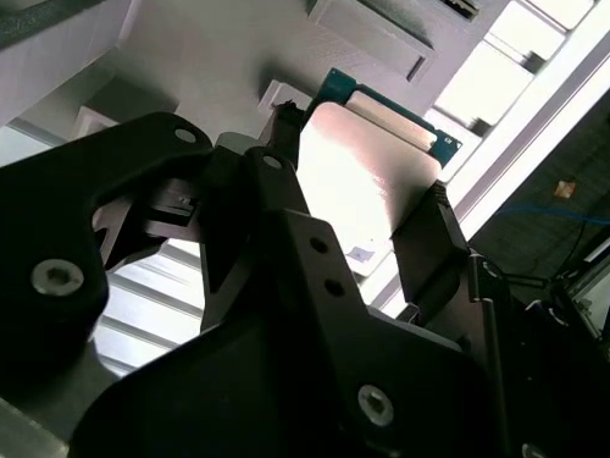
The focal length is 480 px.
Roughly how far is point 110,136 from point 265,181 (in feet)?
0.11

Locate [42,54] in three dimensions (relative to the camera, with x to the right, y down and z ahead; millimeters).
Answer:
(-79, -53, 143)

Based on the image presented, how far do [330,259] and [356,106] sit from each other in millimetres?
68

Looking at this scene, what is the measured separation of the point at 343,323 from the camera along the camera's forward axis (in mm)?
77

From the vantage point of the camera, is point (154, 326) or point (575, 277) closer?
point (154, 326)

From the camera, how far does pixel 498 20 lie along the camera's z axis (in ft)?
0.71

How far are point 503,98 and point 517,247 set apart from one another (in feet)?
3.83

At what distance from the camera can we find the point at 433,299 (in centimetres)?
12.6

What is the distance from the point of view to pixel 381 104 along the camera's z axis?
14.3cm

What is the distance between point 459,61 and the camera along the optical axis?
221mm

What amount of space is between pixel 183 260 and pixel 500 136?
0.657ft

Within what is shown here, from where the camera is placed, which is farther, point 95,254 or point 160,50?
point 160,50

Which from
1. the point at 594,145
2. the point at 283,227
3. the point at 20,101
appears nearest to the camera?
the point at 283,227

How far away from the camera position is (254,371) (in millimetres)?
70

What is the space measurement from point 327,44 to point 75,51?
10.6cm

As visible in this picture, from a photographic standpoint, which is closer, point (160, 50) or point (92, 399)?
point (92, 399)

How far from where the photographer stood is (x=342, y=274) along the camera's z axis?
87mm

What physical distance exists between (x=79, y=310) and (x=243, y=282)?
36mm

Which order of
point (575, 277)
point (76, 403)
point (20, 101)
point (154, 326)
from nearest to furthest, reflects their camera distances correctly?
point (76, 403), point (20, 101), point (154, 326), point (575, 277)

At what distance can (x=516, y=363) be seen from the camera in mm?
86

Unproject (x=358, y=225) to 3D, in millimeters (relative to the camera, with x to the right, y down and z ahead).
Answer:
(17, -1, 153)

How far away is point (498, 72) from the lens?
0.23 metres

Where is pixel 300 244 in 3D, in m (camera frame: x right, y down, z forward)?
(-0.001, 0.003, 0.088)
